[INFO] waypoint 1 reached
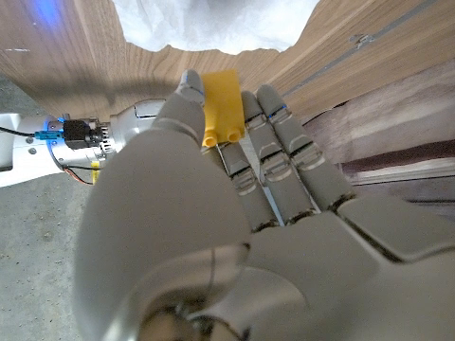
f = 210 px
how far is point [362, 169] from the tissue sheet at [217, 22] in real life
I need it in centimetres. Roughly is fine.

about 56 centimeters

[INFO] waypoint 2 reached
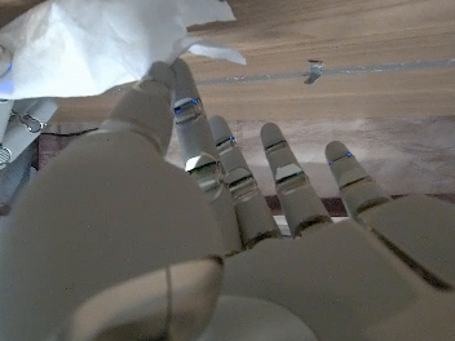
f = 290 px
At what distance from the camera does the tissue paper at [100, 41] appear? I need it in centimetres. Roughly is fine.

about 14 centimeters

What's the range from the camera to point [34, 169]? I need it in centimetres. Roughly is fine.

about 77 centimeters

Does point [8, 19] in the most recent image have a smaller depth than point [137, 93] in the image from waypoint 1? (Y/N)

Y

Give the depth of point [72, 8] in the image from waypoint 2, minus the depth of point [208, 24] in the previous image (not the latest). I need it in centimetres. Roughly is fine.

-10 centimeters

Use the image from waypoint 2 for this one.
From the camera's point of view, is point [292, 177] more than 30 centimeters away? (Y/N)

N

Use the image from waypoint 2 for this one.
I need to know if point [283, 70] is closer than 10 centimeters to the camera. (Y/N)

N

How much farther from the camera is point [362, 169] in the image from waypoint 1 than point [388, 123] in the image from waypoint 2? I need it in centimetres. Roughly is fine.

10 centimeters

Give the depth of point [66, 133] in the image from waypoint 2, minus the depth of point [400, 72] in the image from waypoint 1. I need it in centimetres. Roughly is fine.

33 centimeters

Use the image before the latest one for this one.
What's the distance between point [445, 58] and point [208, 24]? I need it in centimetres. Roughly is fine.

about 48 centimeters

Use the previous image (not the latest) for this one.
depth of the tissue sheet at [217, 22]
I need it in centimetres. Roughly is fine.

about 23 centimeters

